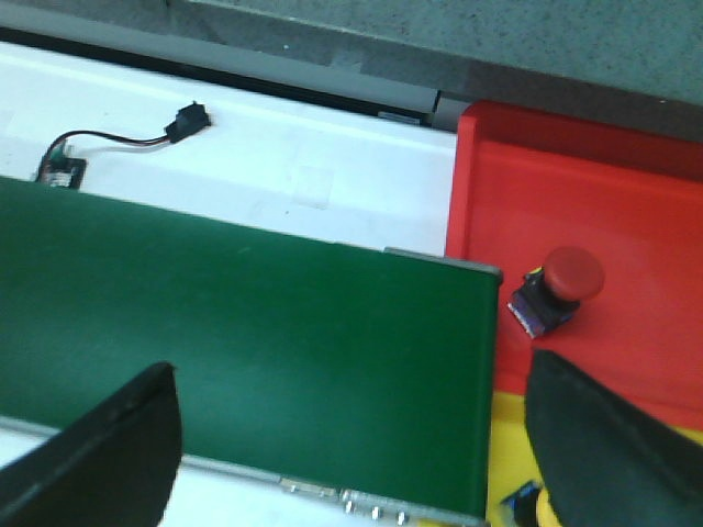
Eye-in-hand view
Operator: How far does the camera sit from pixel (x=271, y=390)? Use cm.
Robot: 30.8 cm
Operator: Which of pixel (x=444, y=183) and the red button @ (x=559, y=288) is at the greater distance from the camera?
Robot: Pixel (x=444, y=183)
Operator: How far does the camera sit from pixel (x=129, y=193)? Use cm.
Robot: 43.7 cm
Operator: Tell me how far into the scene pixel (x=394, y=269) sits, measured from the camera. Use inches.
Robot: 13.6 in
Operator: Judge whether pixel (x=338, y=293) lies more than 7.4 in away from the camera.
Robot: Yes
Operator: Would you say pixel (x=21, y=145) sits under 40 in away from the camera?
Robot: Yes
